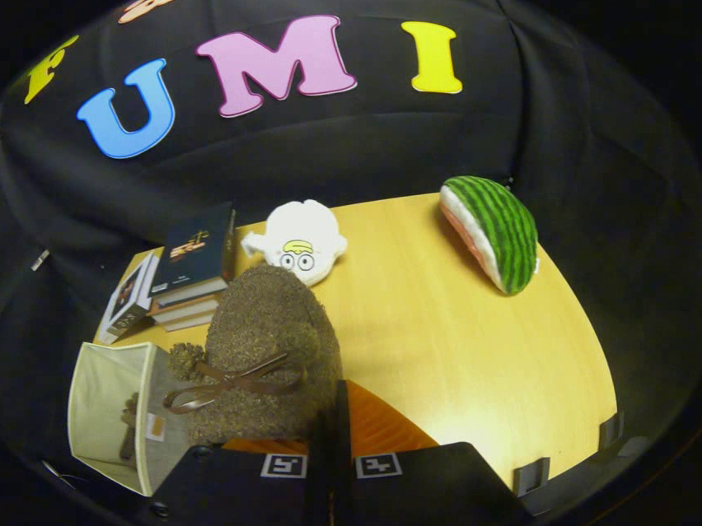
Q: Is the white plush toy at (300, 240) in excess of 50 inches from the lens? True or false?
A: false
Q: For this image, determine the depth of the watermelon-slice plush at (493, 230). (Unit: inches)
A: about 16.2 inches
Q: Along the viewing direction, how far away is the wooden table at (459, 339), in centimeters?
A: about 38.7 centimeters
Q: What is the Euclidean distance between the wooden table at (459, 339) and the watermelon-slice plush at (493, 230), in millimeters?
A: about 214 millimeters
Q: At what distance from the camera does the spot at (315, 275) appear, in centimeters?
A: about 48.5 centimeters
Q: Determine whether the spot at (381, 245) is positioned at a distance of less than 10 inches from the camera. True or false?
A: false
